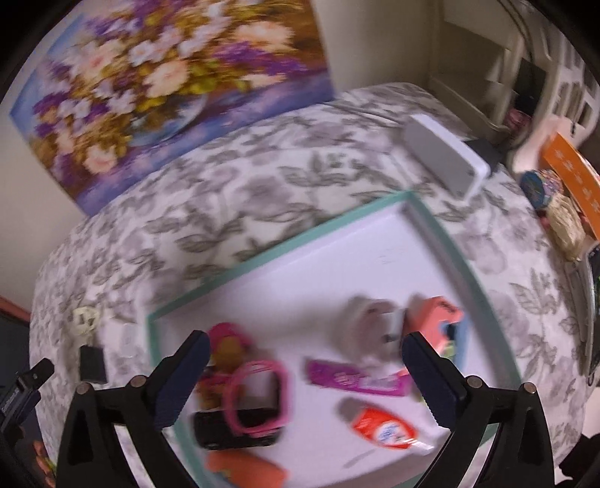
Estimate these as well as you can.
Q1. Point [186, 222] and the white box at [446, 158]: which one is nearer to the camera?
A1. the white box at [446, 158]

Q2. The red tube at [379, 428] and point [260, 333]: which one is nearer to the camera?
A2. the red tube at [379, 428]

Q3. The white watch at [371, 323] and the teal-rimmed white tray at [281, 248]: which one is nearer to the camera?
A3. the white watch

Q4. The pink watch at [259, 394] and the black case at [233, 432]: which one is nearer to the camera?
A4. the black case

Q5. In terms of distance to the camera, which is greater: point [246, 320] or the pink doll at [225, 345]?
A5. point [246, 320]

Q6. Can you tell how far the purple bar at [353, 379] is from the camera, in cm?
A6. 15.3 cm

Q7. Which of point [433, 442] and point [432, 160] is at the greater distance from the camera?
A7. point [432, 160]

